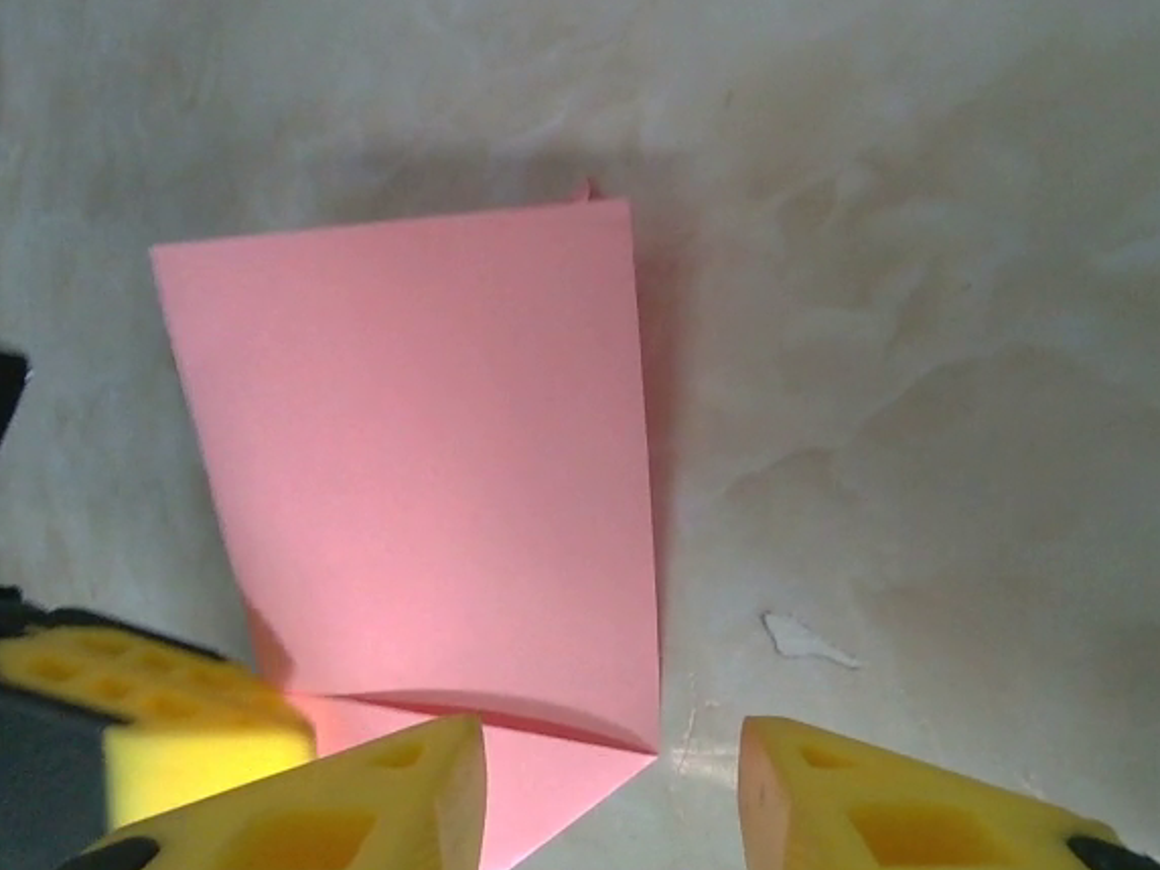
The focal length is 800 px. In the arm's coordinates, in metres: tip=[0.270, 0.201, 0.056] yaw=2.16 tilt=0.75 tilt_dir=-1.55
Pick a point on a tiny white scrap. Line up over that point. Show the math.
Tiny white scrap: at (810, 639)
Where the gripper would land: (787, 655)
Error right in the picture ~ 0.004 m
Error up in the picture ~ 0.003 m
Picture right, in the arm's axes = (cos(yaw), sin(yaw)) = (cos(2.16), sin(2.16)) = (-0.556, 0.831)
Picture up, in the arm's axes = (-sin(yaw), cos(yaw)) = (-0.831, -0.556)
Move = error right * picture right + error up * picture up = 0.004 * (-0.556, 0.831) + 0.003 * (-0.831, -0.556) = (-0.005, 0.002) m
Goal = tip + move = (0.270, 0.201) + (-0.005, 0.002) = (0.265, 0.203) m
Length of the move = sqrt((-0.005)**2 + 0.002**2) = 0.005 m
Lined up already (within 0.02 m)? 0.005 < 0.02, so yes
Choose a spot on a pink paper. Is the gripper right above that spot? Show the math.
Pink paper: at (428, 449)
Where the gripper would land: (787, 655)
Error right in the picture ~ -0.065 m
Error up in the picture ~ 0.032 m
Picture right, in the arm's axes = (cos(yaw), sin(yaw)) = (cos(2.16), sin(2.16)) = (-0.556, 0.831)
Picture up, in the arm's axes = (-sin(yaw), cos(yaw)) = (-0.831, -0.556)
Move = error right * picture right + error up * picture up = -0.065 * (-0.556, 0.831) + 0.032 * (-0.831, -0.556) = (0.010, -0.072) m
Goal = tip + move = (0.270, 0.201) + (0.010, -0.072) = (0.280, 0.129) m
Length of the move = sqrt(0.010**2 + (-0.072)**2) = 0.073 m
Lined up (within 0.02 m)? 0.073 >= 0.02, so no
